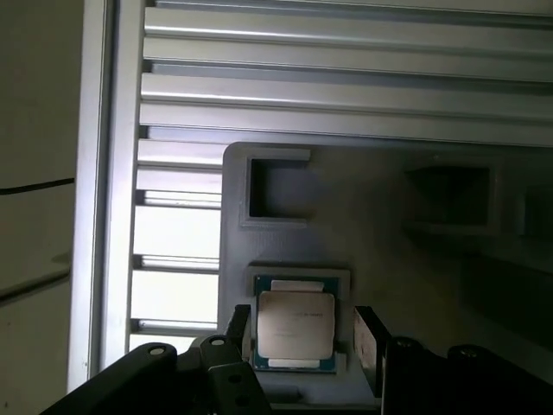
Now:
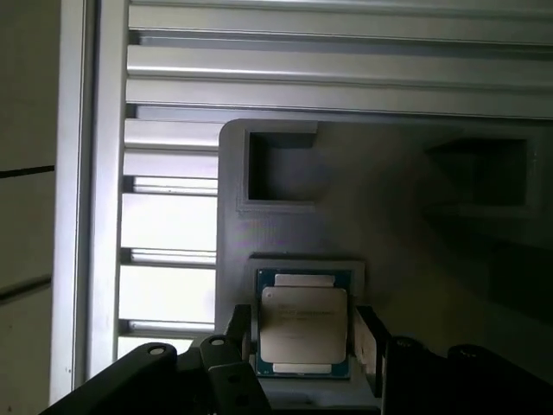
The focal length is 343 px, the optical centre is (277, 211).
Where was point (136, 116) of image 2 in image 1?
[148, 136]
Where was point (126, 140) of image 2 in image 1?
[139, 158]
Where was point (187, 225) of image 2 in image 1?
[193, 235]
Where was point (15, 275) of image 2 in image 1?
[11, 274]
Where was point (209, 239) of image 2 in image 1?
[213, 247]
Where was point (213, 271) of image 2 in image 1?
[216, 276]
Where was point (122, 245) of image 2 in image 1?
[134, 252]
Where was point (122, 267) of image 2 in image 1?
[134, 272]
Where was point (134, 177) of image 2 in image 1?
[145, 191]
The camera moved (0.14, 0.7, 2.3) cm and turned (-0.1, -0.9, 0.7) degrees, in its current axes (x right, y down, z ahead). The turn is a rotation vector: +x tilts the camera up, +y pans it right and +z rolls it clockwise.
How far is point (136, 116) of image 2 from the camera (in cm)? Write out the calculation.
Same point in image 1: (148, 136)
Lens distortion: small
With the camera's turn undone = (148, 136) rotated by (0.1, 0.9, -0.7) degrees = (153, 137)
Parallax in y = 137 − 116 = 21 px
Pixels from centre = 137 − 211 = -74 px
Depth = (focal length × move down − pixels from centre × move ahead) ÷ parallax = (343 × 0.7 − (-74) × 2.3) ÷ 21 = (240.1 − (-170.2)) ÷ 21 = 410.3 ÷ 21 = 19.5 cm
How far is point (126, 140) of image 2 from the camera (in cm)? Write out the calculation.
Same point in image 1: (139, 158)
Lens distortion: small
With the camera's turn undone = (139, 158) rotated by (0.1, 0.9, -0.7) degrees = (145, 159)
Parallax in x = 145 − 126 = 19 px
Pixels from centre = 145 − 277 = -132 px
Depth = (focal length × move right − pixels from centre × move ahead) ÷ parallax = (343 × 0.14 − (-132) × 2.3) ÷ 19 = (48.02 − (-303.6)) ÷ 19 = 351.62 ÷ 19 = 18.5 cm
